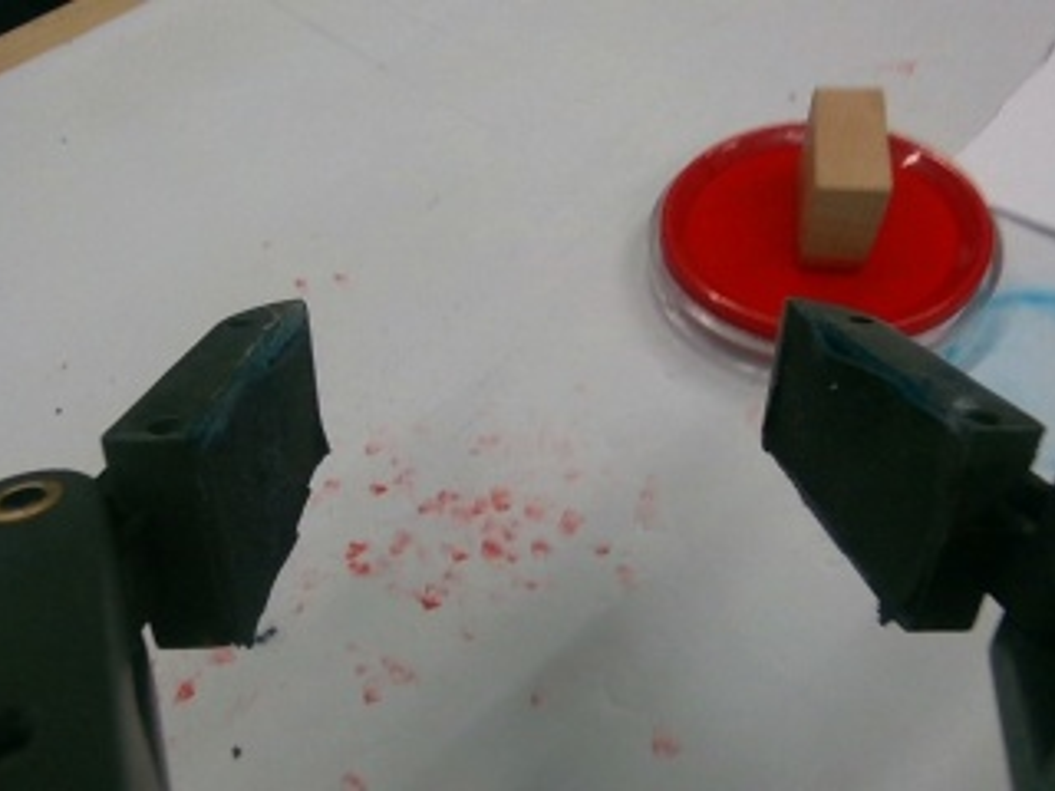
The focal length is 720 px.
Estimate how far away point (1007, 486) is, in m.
0.073
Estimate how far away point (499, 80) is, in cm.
25.4
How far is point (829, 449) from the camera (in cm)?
9.5
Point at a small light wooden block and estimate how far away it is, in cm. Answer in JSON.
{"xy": [845, 189], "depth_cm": 14.4}
